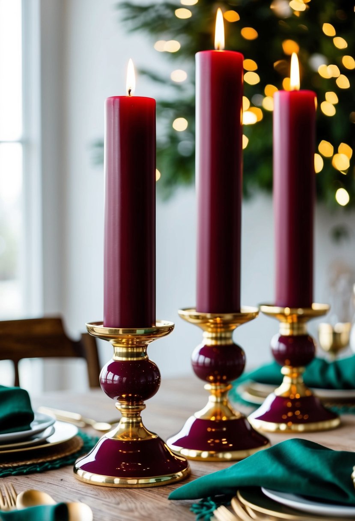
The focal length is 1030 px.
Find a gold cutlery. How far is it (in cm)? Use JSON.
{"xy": [78, 418], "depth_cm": 118.7}
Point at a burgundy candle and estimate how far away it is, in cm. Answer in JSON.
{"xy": [219, 178], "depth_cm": 105.0}
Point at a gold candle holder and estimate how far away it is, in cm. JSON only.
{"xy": [130, 434], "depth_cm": 94.9}
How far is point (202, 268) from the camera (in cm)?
105.8
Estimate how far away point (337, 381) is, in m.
1.331
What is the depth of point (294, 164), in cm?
118.2
